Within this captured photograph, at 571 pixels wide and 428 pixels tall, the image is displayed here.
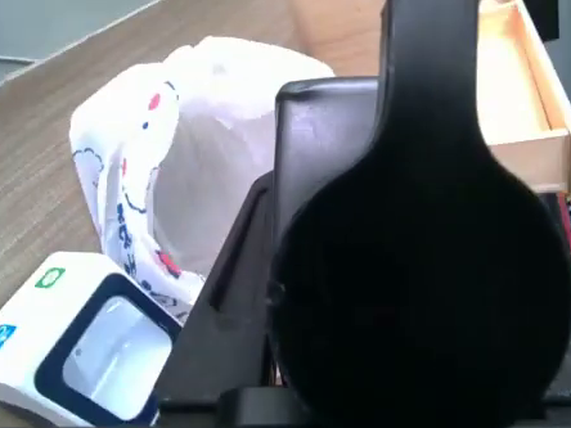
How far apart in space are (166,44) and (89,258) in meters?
0.256

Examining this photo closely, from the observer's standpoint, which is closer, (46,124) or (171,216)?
(46,124)

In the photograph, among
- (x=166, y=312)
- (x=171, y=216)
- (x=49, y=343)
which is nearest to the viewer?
(x=49, y=343)

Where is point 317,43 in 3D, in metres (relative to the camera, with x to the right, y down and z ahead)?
(0.059, -0.313, 0.762)

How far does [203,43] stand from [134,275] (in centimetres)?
21.2

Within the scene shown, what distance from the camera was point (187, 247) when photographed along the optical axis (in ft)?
1.429

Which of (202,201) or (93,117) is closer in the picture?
(93,117)

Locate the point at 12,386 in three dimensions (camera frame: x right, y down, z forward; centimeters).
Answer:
(-14.6, 9.2, 23.5)

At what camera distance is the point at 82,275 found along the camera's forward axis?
0.283 m

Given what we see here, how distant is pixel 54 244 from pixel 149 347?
10.3cm

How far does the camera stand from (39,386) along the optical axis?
0.242 m

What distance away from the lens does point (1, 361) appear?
0.794ft

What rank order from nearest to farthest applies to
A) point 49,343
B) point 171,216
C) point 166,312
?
point 49,343
point 166,312
point 171,216

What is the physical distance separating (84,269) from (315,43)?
62.0 centimetres

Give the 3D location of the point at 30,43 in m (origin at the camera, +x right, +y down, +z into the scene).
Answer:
(-0.633, -0.427, 1.075)

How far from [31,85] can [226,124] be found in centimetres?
18.0

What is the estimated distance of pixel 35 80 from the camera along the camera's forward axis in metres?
0.316

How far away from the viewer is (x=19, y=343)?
0.249 m

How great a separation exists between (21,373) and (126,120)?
0.587ft

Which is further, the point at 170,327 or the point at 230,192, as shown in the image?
the point at 230,192

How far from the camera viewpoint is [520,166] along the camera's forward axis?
0.753 m

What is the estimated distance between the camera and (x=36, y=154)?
31.2 centimetres

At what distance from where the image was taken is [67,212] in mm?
328
